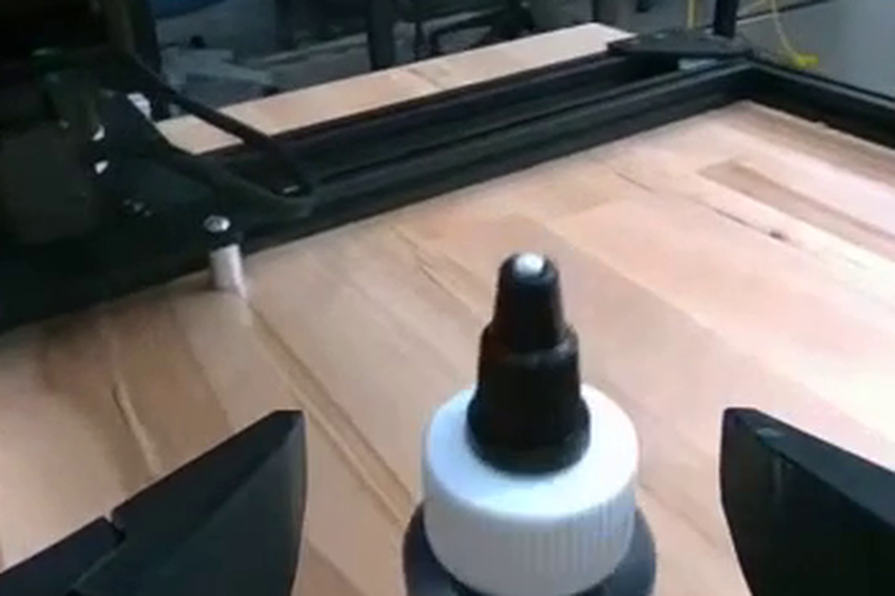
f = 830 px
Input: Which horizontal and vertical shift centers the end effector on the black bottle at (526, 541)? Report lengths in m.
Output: left 0.001 meters, down 0.004 meters
